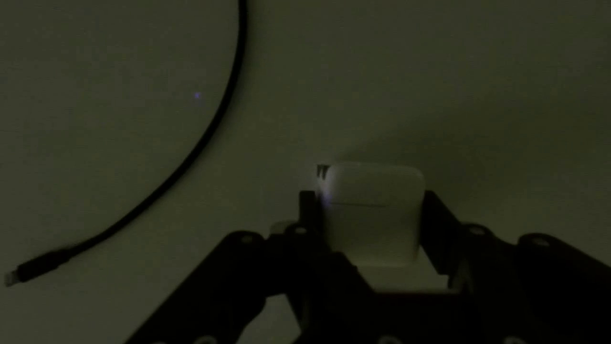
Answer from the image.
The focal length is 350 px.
Is the small connector @ 42,265 or the white plug @ 374,186 the nearer one? Use a full sentence. -> Of the small connector @ 42,265 and the white plug @ 374,186, the camera is closer to the white plug.
Can I get the width of the white plug @ 374,186? Give it in centimetres. Use a full sentence. -> From the image, the width of the white plug @ 374,186 is estimated at 4.0 centimetres.
need distance the small connector @ 42,265 to the white plug @ 374,186
Give it in centimetres. Use a full sentence. -> The 3D distance between the small connector @ 42,265 and the white plug @ 374,186 comes to 15.7 centimetres.
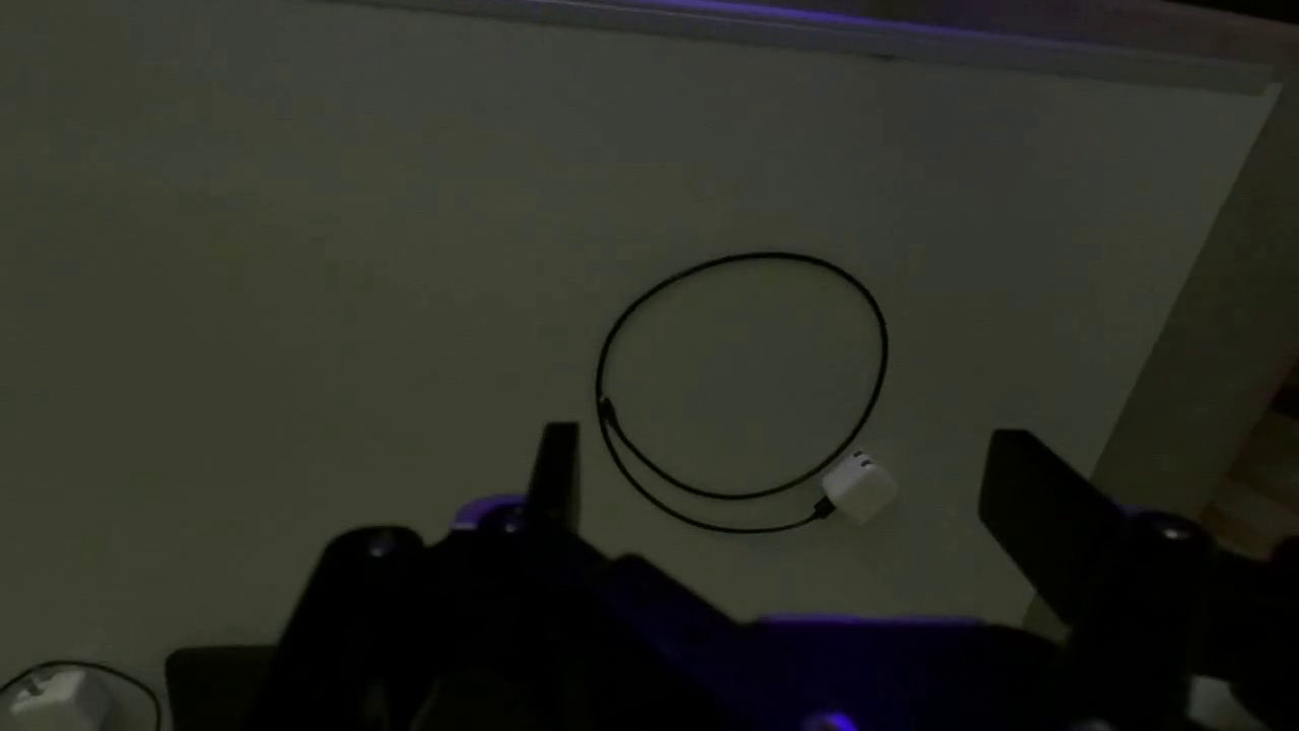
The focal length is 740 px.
Can I get the width of the small white plug @ 860,487? Give it in centimetres. Use a full sentence. -> From the image, the width of the small white plug @ 860,487 is estimated at 5.0 centimetres.
